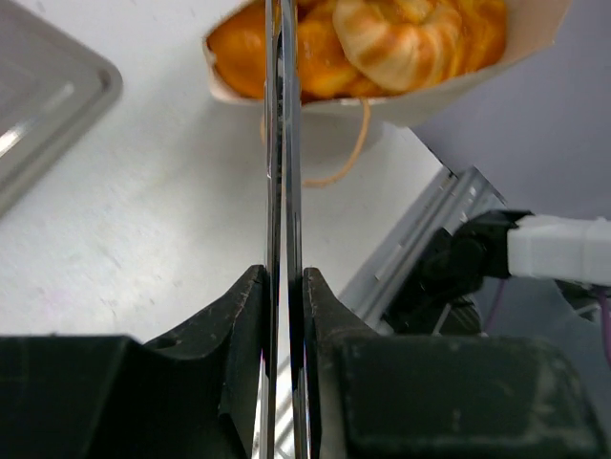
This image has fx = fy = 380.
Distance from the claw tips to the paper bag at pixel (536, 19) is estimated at 32.1 centimeters.
